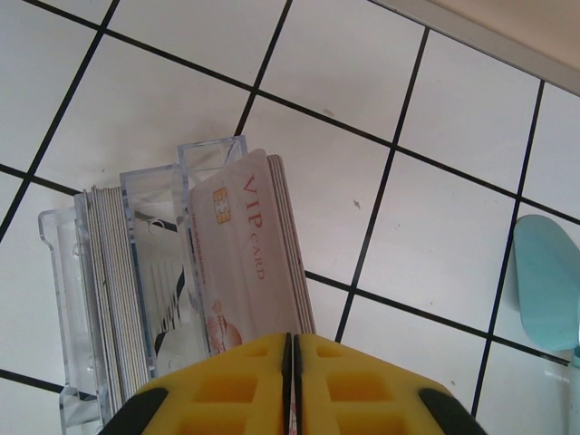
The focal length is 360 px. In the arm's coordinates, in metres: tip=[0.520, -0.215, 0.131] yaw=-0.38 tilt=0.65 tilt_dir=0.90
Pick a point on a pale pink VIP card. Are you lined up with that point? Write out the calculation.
Pale pink VIP card: at (245, 280)
Going straight down, the gripper lands at: (247, 310)
Error right in the picture ~ -0.012 m
Error up in the picture ~ 0.018 m
Picture right, in the arm's axes = (cos(yaw), sin(yaw)) = (cos(-0.38), sin(-0.38)) = (0.929, -0.371)
Picture up, in the arm's axes = (-sin(yaw), cos(yaw)) = (0.371, 0.929)
Move = error right * picture right + error up * picture up = -0.012 * (0.929, -0.371) + 0.018 * (0.371, 0.929) = (-0.004, 0.021) m
New position = tip + move = (0.520, -0.215) + (-0.004, 0.021) = (0.516, -0.194) m
Length of the move = sqrt((-0.004)**2 + 0.021**2) = 0.021 m
Lined up (within 0.02 m)? 0.021 >= 0.02, so no
